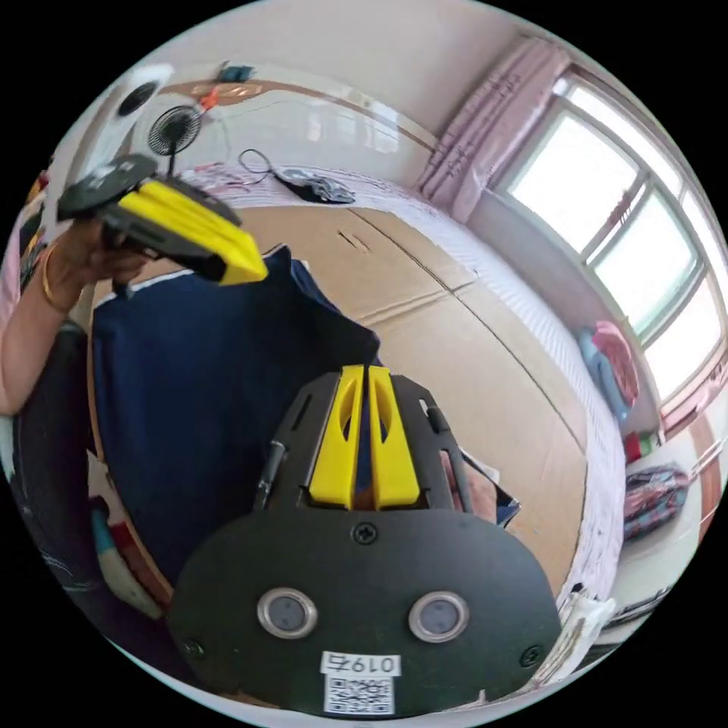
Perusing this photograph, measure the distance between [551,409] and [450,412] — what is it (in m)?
0.518

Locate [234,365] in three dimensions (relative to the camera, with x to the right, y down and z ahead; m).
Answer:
(-0.176, -0.003, 0.267)

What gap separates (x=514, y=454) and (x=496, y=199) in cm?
264.4

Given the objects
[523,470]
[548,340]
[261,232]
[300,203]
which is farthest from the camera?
[548,340]

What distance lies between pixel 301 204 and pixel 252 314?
0.732 meters

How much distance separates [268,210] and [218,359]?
2.180 ft

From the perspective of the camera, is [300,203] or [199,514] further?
[300,203]

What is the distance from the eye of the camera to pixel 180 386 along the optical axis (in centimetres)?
22.3

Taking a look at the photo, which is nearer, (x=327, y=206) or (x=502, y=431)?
(x=502, y=431)

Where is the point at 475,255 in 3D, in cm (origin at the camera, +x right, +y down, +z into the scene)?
(82.8, -81.9, 130.7)

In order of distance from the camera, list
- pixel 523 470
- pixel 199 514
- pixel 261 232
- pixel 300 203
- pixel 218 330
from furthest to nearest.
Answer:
pixel 300 203
pixel 261 232
pixel 523 470
pixel 218 330
pixel 199 514

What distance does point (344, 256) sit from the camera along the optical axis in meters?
0.568

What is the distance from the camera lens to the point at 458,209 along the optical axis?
6.038ft

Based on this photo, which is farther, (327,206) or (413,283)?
(327,206)

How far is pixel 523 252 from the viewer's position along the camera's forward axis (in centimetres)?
174.8

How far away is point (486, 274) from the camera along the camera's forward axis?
3.750 feet

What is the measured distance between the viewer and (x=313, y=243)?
1.827 ft

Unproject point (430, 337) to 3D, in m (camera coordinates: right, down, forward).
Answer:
(0.165, -0.074, 0.493)

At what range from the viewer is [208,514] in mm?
165

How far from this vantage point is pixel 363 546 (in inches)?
1.66

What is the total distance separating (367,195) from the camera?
1161 mm

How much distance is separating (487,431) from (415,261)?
2.099 feet

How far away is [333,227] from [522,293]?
1504mm
